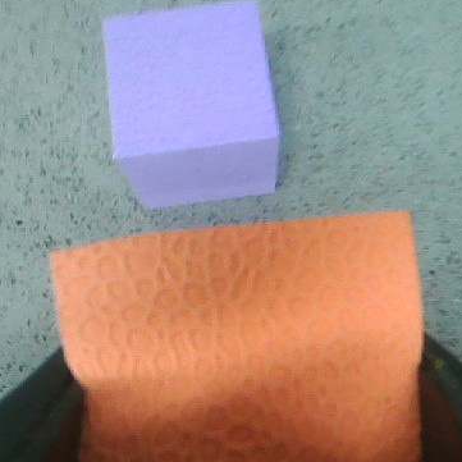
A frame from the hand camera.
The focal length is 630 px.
Input: Estimate the purple block at pixel [195, 122]'s real width, not how big it looks in the image. In mm, please. Number only.
Output: 59
